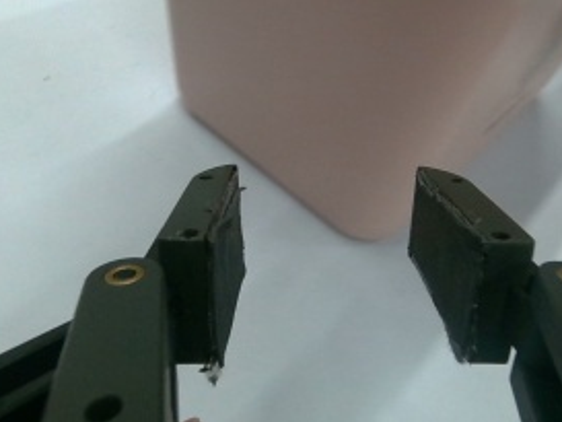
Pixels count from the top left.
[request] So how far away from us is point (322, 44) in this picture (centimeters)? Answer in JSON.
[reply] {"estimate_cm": 15.5}
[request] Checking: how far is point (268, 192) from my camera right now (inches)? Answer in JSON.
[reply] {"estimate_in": 8.7}
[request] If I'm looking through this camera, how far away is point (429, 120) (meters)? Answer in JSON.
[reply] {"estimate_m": 0.145}
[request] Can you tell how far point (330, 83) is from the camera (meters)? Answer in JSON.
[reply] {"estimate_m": 0.161}
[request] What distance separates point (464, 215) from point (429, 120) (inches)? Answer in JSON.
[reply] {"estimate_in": 2.7}
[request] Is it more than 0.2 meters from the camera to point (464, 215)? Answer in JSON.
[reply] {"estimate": false}
